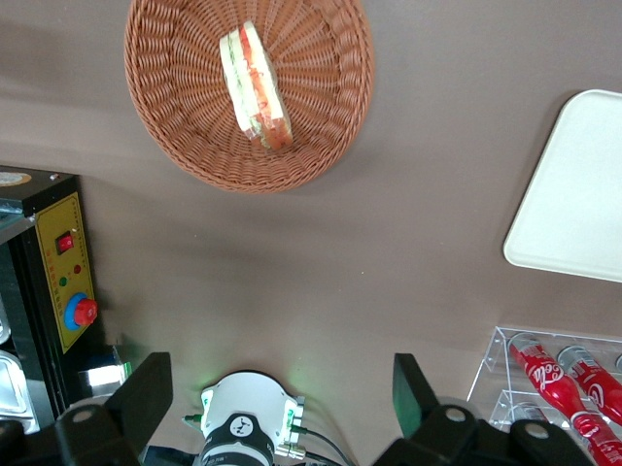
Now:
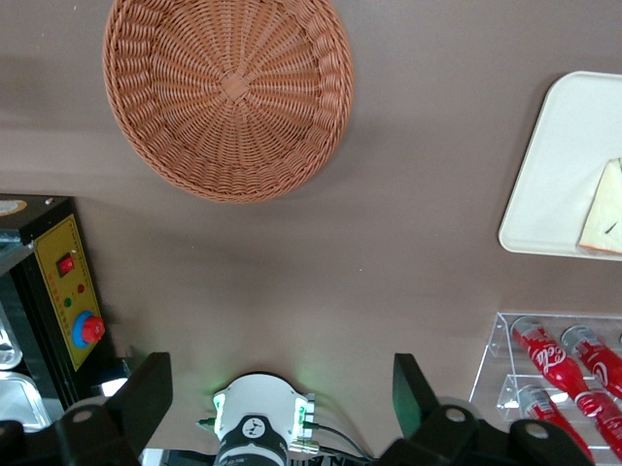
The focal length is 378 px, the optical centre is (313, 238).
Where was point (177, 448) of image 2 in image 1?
[158, 444]
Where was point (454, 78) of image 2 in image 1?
[472, 86]
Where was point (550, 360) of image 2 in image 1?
[547, 377]
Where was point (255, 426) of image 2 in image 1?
[243, 425]
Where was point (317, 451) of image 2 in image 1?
[303, 457]
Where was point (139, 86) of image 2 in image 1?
[158, 67]
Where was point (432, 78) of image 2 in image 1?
[451, 84]
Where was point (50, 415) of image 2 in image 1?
[32, 397]
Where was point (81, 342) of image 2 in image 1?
[72, 324]
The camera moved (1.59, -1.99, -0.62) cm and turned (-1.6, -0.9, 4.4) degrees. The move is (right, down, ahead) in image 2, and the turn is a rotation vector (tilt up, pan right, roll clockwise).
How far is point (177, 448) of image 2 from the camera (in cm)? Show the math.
Match in image 1: (158, 444)
Lens distortion: small
With the camera's turn undone = (158, 444) rotated by (1.6, 0.9, -4.4) degrees = (183, 440)
Disparity in y = 440 - 448 = -8 px, too small to triangulate
Depth ≈ 84.7 cm
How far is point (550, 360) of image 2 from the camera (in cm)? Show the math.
Match in image 1: (547, 377)
Lens distortion: small
With the camera's turn undone = (547, 377) rotated by (1.6, 0.9, -4.4) degrees = (563, 348)
Disparity in x = 563 - 550 = 13 px
Pixels from centre = 563 - 313 = 250 px
Depth = (focal length × move right - pixels from centre × move ahead) / disparity = (378 × 1.59 - 250 × (-0.62)) / 13 = (601.02 - (-155)) / 13 = 756.02 / 13 = 58.2 cm
